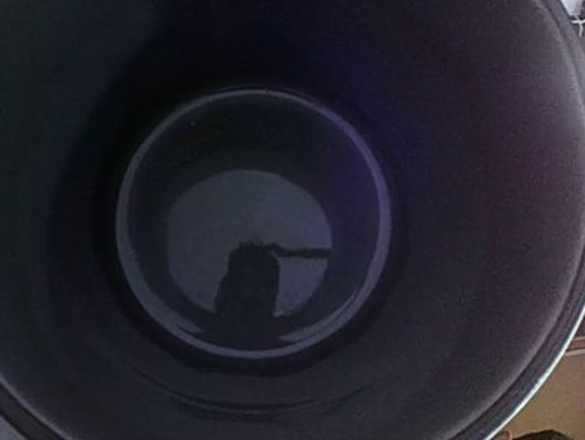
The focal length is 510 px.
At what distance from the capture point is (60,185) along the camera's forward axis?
100 mm

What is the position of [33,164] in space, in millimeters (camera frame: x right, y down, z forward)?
(-51, -10, 91)

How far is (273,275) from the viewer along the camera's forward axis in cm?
12.0

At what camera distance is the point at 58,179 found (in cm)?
9.9

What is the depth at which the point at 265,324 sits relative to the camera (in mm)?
119

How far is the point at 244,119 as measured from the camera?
0.126 m

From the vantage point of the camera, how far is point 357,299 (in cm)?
11.7

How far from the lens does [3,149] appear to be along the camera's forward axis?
81 mm

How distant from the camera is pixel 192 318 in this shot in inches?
4.73

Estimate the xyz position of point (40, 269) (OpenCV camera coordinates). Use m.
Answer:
(-0.047, 0.010, 0.088)

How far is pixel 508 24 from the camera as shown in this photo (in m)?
0.078
